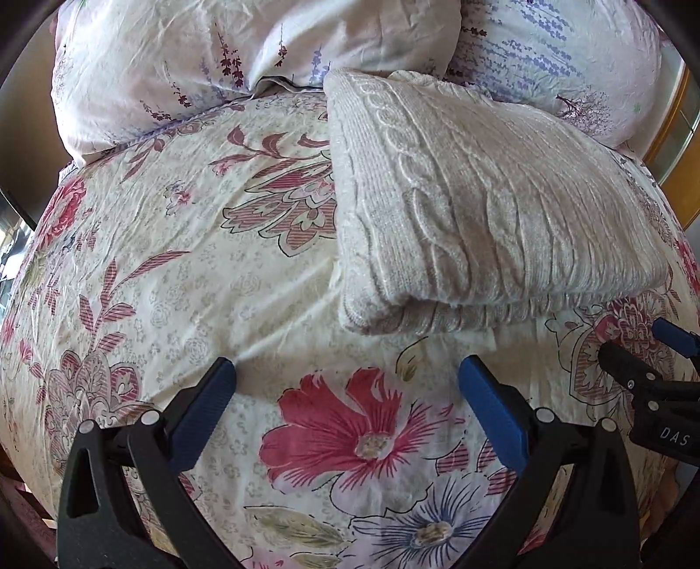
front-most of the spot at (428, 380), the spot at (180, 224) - the spot at (428, 380)
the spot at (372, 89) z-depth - 11 cm
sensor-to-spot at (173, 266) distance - 13 cm
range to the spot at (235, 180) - 16 cm
